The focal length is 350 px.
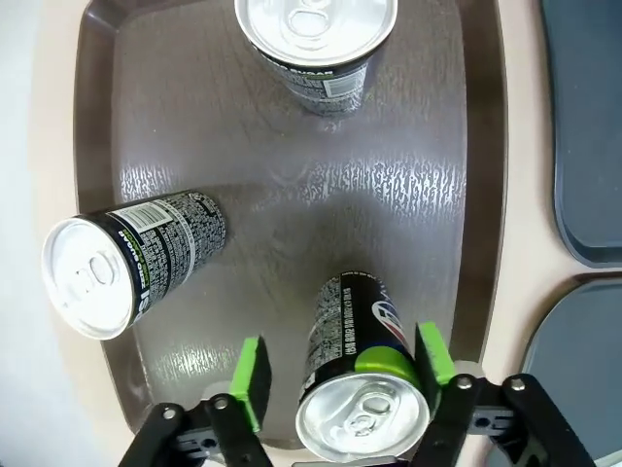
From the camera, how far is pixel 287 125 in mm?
213

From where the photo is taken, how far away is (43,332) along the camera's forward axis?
0.932 ft

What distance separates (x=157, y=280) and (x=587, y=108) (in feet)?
0.975

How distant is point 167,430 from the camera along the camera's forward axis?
0.084 m

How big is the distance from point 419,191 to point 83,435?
45.7cm

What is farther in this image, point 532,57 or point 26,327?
point 26,327

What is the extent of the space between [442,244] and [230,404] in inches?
6.91

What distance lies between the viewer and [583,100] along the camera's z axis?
189 millimetres

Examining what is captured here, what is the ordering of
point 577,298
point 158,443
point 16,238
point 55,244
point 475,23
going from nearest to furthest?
1. point 158,443
2. point 55,244
3. point 475,23
4. point 577,298
5. point 16,238

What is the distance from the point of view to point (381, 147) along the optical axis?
212 mm

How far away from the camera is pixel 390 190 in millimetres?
218

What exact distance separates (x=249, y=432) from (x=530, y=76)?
26.0 cm

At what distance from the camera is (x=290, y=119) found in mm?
212

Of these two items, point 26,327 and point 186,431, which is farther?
point 26,327

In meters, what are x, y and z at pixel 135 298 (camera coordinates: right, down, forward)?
(-0.067, 0.023, 0.122)

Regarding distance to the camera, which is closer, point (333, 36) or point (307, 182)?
point (333, 36)

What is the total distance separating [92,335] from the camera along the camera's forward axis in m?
0.126

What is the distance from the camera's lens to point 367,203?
0.724 ft

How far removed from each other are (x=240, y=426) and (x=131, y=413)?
25.6 cm

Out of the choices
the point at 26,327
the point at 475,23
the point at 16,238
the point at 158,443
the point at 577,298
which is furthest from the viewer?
the point at 26,327

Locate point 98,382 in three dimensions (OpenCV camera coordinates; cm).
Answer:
(-21.3, 14.5, 28.7)

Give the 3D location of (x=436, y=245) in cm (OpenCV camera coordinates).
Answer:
(8.3, 0.5, 22.3)

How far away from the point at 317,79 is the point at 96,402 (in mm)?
372
